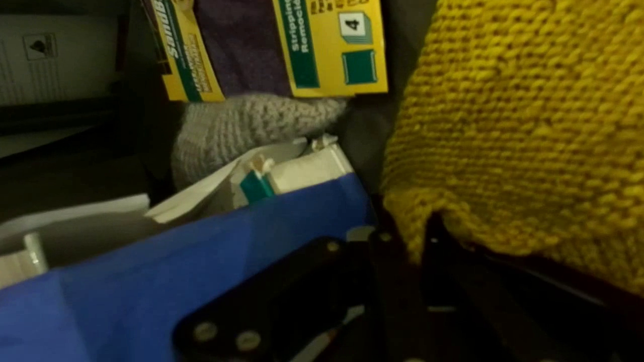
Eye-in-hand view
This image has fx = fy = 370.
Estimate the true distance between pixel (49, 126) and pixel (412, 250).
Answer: 329 millimeters.
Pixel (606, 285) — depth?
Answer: 103 millimeters.
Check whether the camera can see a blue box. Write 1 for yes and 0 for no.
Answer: 1
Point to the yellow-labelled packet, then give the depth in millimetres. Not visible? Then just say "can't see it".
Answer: (335, 55), 157 millimeters
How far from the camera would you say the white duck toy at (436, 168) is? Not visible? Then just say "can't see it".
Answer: can't see it
